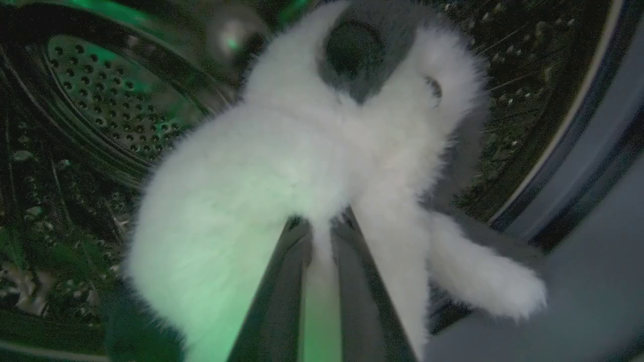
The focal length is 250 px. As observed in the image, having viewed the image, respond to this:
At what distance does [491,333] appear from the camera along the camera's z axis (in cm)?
12.8

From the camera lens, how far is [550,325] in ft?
0.364

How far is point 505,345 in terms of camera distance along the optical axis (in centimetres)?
12.1

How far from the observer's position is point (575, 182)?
4.20 inches

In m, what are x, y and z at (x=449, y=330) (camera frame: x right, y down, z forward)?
(0.079, 0.094, 0.143)

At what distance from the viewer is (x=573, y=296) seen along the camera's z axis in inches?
4.17

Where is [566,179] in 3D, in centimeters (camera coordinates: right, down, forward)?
(11.8, 0.2, 11.0)

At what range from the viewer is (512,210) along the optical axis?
134mm

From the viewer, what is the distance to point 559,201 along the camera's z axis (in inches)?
4.47

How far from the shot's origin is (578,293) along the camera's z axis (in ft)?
0.344

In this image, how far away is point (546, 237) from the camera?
0.119m
